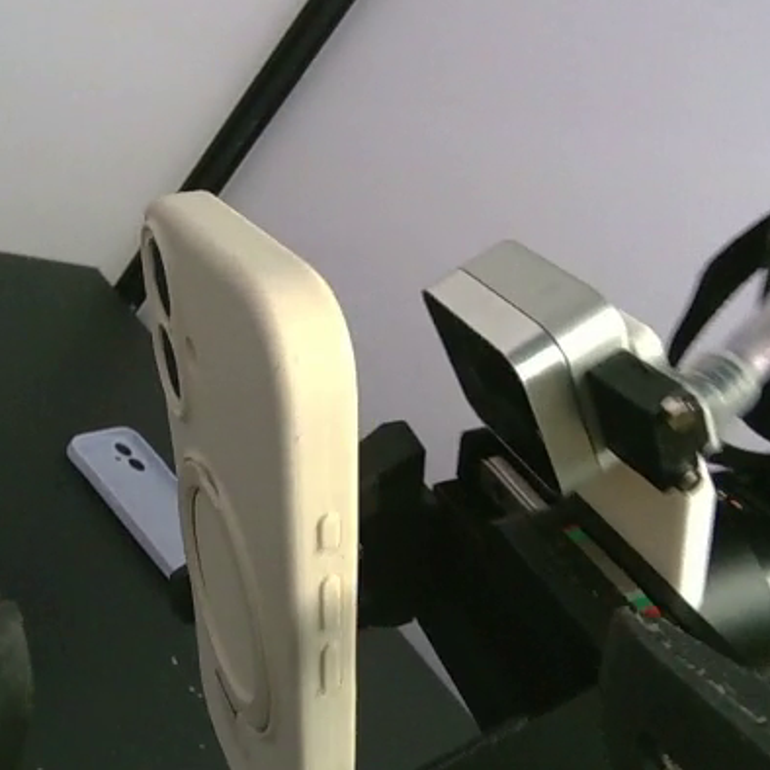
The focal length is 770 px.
Is the arm lined up on the phone case at (251, 329), give or take 2 inches? yes
